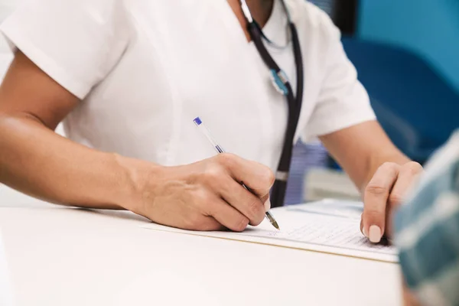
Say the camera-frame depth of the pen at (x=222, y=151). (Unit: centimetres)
85.2 cm
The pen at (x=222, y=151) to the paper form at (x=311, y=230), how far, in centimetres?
12.4 cm
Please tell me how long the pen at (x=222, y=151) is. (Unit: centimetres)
14.2 cm
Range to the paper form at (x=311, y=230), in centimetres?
80.5 cm
